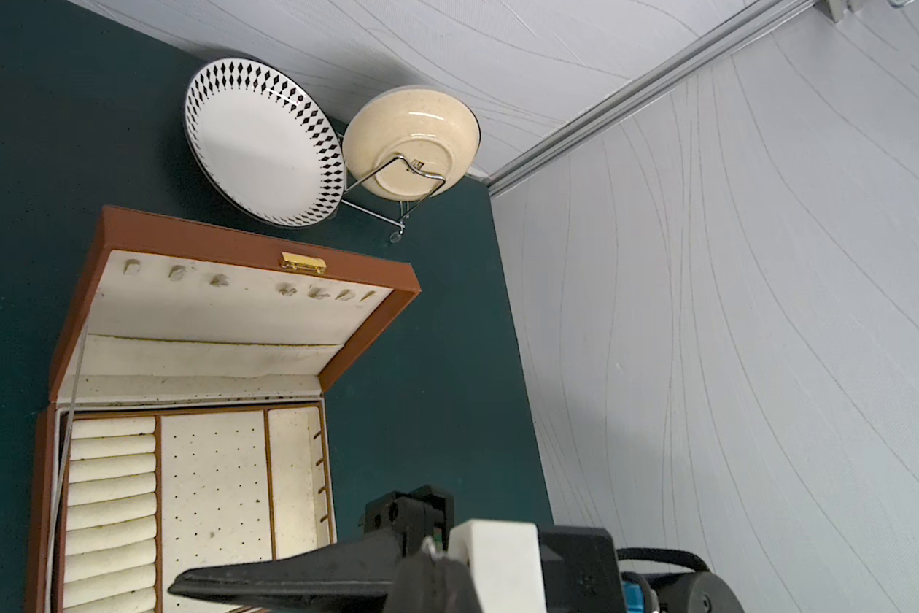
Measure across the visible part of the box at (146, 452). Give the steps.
Actual size: about 24.6 cm
Edges: (40, 417), (334, 516)
Size in the image = sqrt((334 - 40)^2 + (516 - 417)^2) = 310 px
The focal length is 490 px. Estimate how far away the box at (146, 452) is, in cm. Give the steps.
Depth = focal length * actual size / size in the image = 490 * 24.6 / 310 = 38.9 cm
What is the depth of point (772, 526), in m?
0.63
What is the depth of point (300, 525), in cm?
45.8
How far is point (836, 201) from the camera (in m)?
0.61
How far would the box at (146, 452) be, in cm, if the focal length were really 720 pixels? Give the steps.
Depth = focal length * actual size / size in the image = 720 * 24.6 / 310 = 57.1 cm
